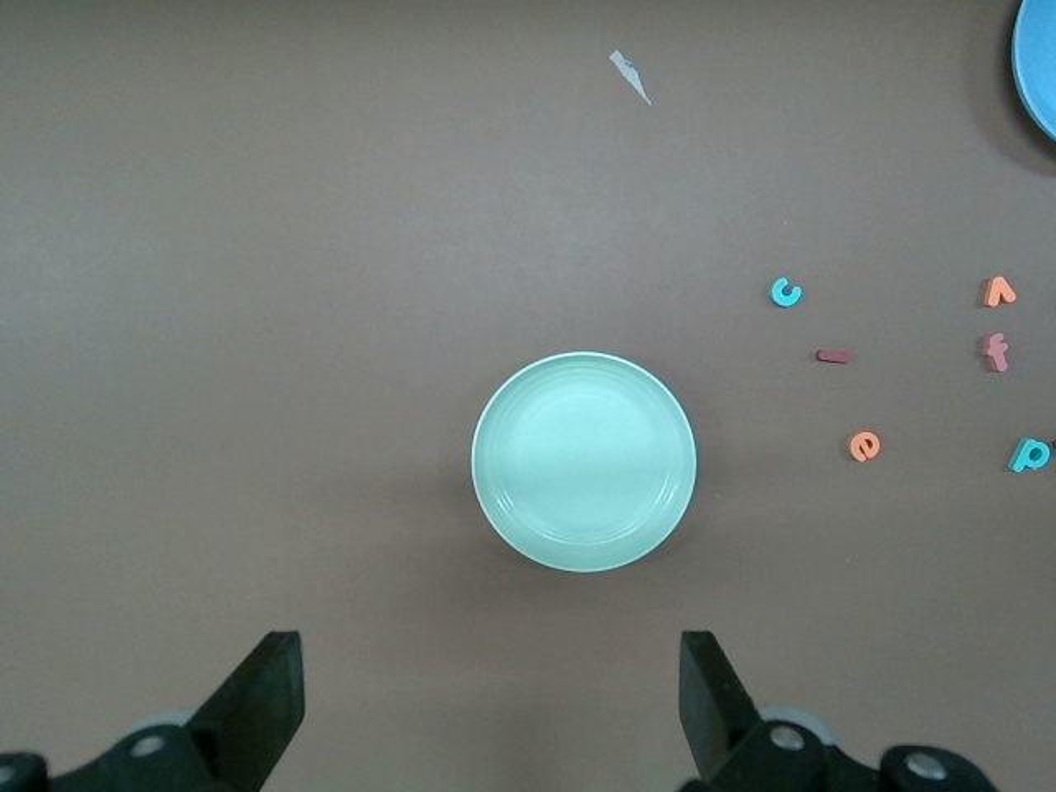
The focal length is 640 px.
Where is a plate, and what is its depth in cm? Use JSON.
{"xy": [584, 452], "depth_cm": 58.0}
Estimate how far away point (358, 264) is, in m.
0.576
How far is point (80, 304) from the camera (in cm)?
59.5
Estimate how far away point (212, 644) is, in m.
0.628
